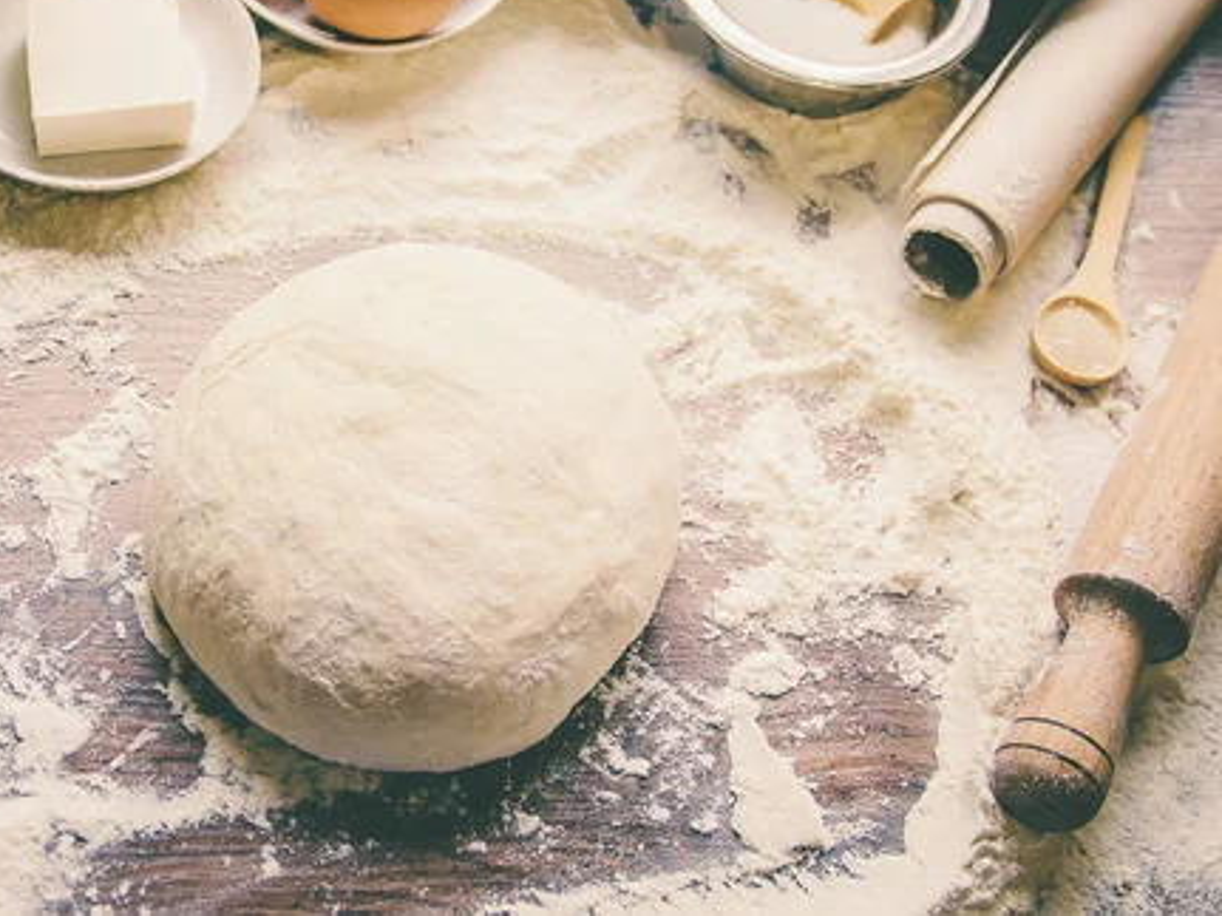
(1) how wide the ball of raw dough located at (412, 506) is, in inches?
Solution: Something like 6.1 inches.
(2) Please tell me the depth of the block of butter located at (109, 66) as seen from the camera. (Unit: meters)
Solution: The depth is 0.695 meters.
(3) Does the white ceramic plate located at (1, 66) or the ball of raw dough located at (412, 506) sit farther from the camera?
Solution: I think the white ceramic plate.
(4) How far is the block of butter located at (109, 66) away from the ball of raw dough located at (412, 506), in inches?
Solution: ~7.8 inches
